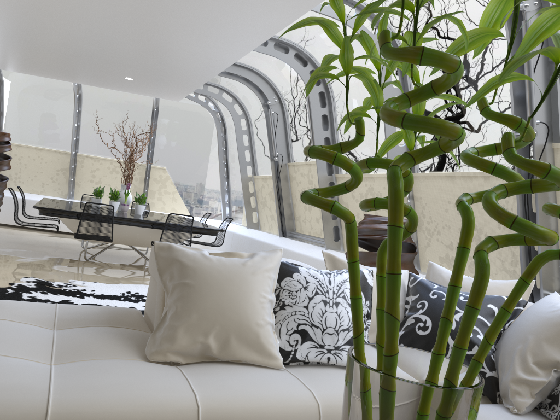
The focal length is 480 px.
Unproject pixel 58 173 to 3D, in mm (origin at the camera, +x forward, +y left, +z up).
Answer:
(10367, 4729, 789)

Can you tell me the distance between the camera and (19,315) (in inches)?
88.1

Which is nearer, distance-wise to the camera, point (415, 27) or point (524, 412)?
point (415, 27)

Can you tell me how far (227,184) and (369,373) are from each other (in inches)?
407

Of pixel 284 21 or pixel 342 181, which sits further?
pixel 342 181

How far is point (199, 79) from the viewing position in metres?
7.18

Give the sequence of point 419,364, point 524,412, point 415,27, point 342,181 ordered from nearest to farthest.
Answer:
1. point 415,27
2. point 419,364
3. point 524,412
4. point 342,181

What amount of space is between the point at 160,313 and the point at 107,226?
184 inches

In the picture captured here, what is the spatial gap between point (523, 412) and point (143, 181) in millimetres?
9718

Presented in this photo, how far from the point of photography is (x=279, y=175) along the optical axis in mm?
7718

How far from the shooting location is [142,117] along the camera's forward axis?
10305 millimetres

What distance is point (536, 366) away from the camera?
1949 mm

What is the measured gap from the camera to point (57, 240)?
897 cm

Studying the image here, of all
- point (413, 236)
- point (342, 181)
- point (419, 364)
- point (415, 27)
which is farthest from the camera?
point (342, 181)

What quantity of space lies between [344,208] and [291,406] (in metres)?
1.22

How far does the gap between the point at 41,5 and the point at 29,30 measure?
3.77 ft

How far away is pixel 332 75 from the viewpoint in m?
0.81

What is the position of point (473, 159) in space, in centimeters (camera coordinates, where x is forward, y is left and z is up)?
(80, -32, 8)

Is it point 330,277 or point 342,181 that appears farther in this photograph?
point 342,181

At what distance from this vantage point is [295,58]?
6.22 meters

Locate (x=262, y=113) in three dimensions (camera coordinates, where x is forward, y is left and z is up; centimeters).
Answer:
(850, 30, 169)

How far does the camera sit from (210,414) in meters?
1.62

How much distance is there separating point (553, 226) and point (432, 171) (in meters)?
1.41
